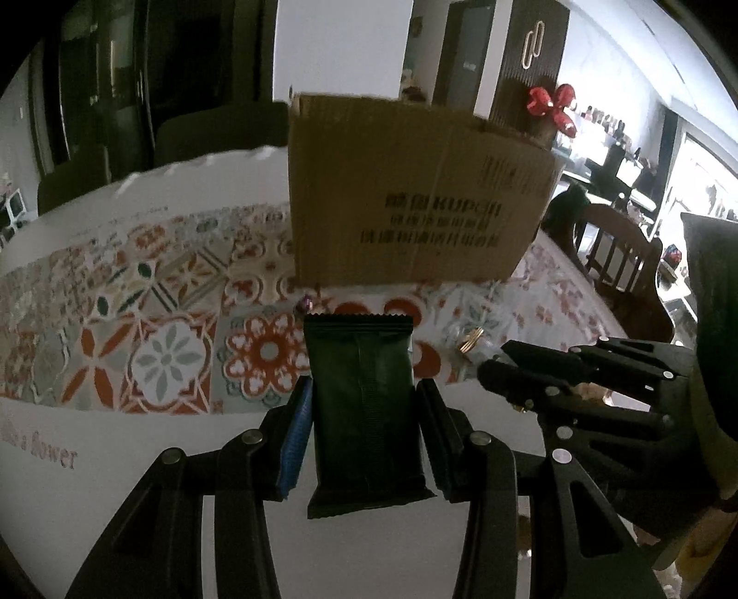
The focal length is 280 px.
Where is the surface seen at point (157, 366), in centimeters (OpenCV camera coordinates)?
(-16.6, 4.3, 18.0)

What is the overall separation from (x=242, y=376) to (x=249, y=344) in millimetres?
29

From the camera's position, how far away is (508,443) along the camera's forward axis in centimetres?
17.1

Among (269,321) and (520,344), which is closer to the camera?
(520,344)

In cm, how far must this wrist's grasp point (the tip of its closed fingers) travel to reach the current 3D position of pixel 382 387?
1.8

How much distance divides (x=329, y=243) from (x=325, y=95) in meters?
0.173

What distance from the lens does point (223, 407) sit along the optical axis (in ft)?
0.558

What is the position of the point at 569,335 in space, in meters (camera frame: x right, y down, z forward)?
(0.220, 0.024, 0.248)

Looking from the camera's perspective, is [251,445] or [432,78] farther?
[432,78]

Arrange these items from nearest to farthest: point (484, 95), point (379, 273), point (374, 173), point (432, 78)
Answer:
point (374, 173)
point (379, 273)
point (484, 95)
point (432, 78)

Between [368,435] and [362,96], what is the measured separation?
30.7cm

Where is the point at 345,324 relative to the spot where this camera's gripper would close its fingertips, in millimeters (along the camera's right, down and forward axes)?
(-9, -30, -4)

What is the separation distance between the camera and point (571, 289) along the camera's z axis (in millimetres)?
303

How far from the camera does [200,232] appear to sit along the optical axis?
29.8cm

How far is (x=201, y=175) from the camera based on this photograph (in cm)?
42.1

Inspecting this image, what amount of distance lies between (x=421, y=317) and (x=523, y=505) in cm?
17.5

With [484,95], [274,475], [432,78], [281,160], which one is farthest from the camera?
[432,78]

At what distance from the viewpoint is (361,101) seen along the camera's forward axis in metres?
0.239

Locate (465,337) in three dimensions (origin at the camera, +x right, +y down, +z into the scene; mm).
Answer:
(85, 21, 231)

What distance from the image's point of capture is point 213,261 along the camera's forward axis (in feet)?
0.870

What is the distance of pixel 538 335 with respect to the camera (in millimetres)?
244

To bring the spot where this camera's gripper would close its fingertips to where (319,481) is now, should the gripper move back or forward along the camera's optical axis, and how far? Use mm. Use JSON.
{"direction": "back", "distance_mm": 33}

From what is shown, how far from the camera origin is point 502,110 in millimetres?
1773

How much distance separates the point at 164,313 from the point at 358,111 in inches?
11.06

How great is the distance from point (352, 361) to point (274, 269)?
178 mm

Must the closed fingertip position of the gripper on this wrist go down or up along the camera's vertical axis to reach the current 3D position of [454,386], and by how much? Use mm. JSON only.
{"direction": "down", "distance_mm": 20}

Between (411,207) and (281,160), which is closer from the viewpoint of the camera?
(411,207)
